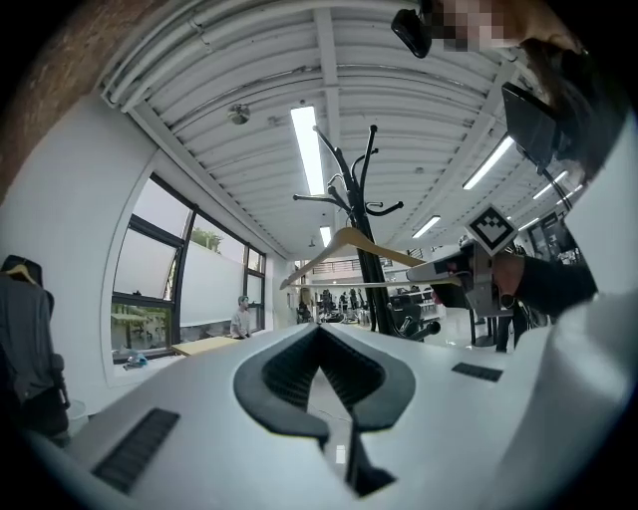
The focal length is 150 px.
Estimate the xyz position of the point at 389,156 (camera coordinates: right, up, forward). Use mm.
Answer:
(990, 1380, 1804)

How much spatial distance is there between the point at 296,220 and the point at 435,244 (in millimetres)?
4177

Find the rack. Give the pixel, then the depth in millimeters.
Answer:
[354,213], 438 millimeters

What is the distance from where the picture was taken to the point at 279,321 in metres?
3.93

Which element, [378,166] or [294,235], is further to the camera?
[294,235]

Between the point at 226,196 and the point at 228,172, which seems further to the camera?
the point at 226,196

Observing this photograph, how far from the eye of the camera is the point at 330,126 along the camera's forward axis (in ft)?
4.06

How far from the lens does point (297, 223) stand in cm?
346.7

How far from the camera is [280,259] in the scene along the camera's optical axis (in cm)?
461.1

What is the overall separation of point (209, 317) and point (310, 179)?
9.216 feet

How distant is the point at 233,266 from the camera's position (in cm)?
302.3

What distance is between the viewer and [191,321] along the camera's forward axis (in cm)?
183.2

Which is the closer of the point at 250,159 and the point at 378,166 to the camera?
the point at 250,159

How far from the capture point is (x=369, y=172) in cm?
209.9

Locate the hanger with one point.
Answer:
(351, 240)

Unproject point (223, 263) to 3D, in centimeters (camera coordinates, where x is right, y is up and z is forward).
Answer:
(-192.3, -19.3, 273.1)

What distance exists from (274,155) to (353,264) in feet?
12.27

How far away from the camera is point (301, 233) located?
3.98 metres

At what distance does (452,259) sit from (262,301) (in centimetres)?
451.6
